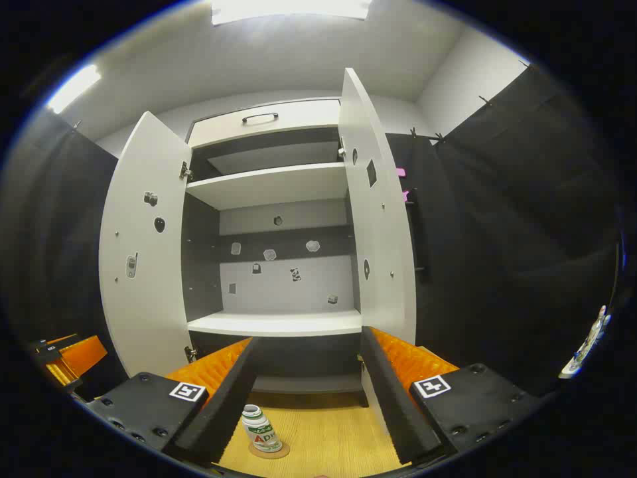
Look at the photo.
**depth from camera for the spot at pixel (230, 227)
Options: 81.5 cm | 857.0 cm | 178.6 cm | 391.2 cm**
81.5 cm

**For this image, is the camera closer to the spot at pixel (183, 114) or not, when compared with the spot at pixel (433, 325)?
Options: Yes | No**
No

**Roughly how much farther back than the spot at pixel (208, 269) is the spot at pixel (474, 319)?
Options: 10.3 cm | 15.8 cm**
15.8 cm

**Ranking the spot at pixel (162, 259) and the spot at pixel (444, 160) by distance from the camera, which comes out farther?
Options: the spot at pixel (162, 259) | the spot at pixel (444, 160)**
the spot at pixel (444, 160)

